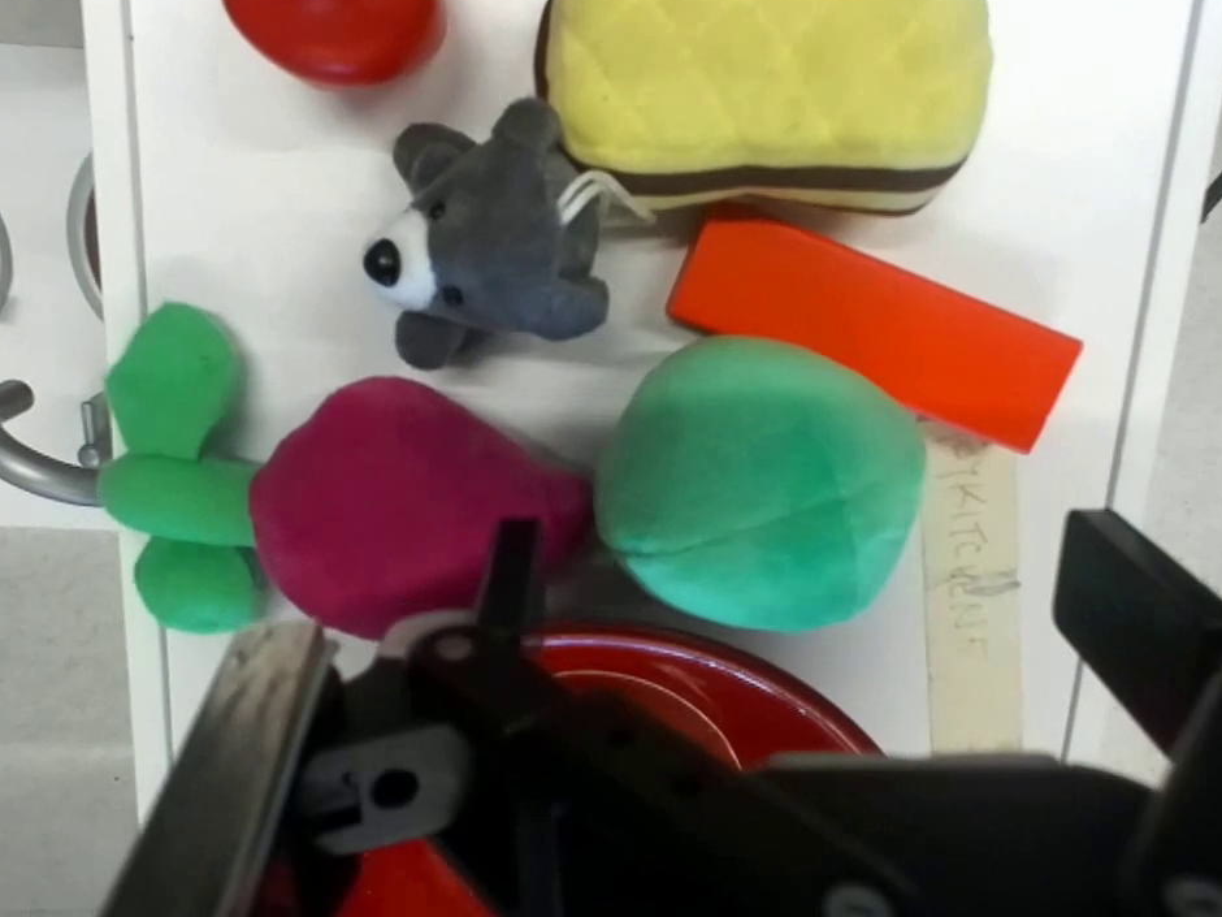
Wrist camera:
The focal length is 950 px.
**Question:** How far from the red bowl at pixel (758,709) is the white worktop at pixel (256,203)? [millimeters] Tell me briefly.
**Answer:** Just about 165 mm.

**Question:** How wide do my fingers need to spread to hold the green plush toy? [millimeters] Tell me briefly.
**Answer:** Roughly 62 mm.

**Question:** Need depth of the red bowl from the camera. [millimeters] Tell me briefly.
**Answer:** It's 218 mm away.

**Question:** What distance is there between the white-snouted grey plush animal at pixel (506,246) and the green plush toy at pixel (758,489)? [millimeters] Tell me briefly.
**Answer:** I'd say 64 mm.

